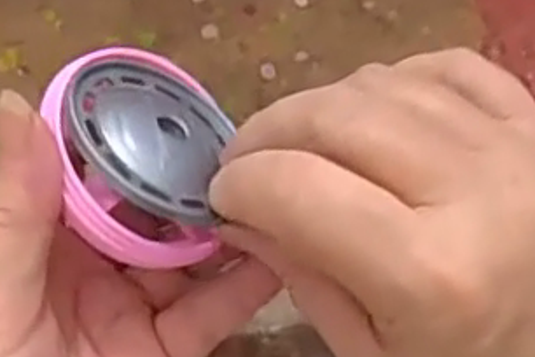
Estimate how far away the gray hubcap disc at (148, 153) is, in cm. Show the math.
Endpoints: (151, 63), (151, 216)
Physical size ≈ 4.2 cm
Apparent size = 216 - 63 = 153 px
Focal length ≈ 990 px
Depth = focal length * physical size / apparent size = 990 * 4.2 / 153 = 27.2 cm
